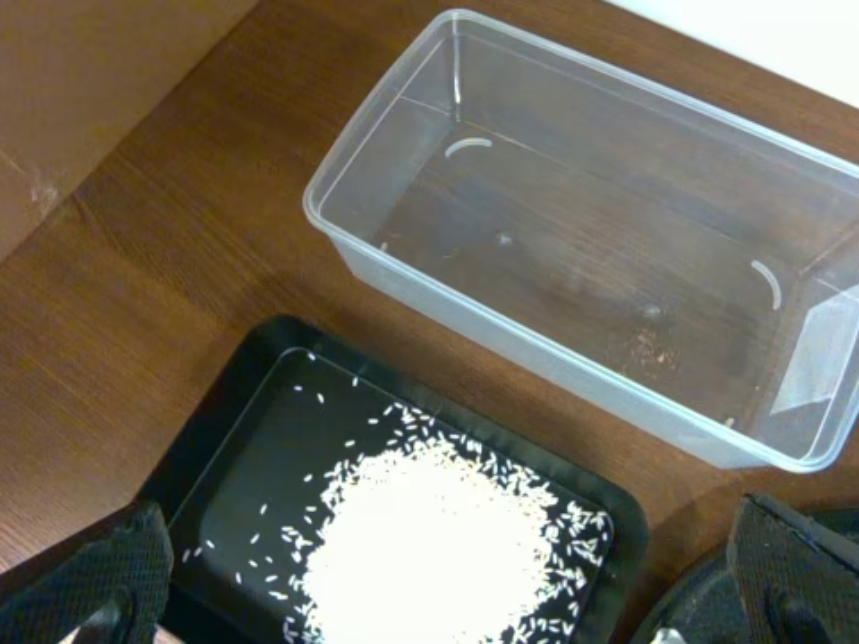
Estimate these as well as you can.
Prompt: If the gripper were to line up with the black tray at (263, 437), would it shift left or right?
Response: left

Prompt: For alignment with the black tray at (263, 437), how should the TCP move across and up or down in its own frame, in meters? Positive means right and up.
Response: [-0.127, -0.166]

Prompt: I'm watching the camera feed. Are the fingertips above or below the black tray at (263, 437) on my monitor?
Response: below

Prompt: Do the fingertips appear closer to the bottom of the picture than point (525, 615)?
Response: no

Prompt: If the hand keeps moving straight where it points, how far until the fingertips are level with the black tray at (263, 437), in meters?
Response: 0.244

